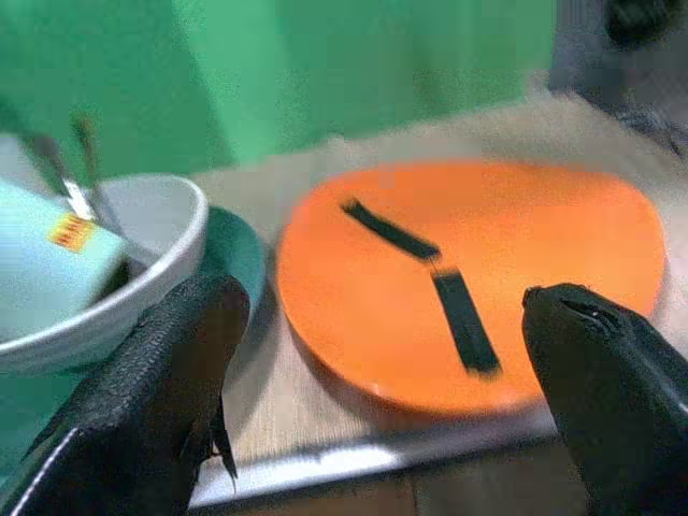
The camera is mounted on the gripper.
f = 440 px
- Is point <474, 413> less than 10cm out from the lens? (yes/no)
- No
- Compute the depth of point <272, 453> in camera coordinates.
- About 20.4cm from the camera.
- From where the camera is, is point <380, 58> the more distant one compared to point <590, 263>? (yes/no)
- Yes
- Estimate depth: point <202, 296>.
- Estimated at 8.2cm.
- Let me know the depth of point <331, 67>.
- I'd estimate 39.7cm.
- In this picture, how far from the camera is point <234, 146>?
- It's 43.3cm away.
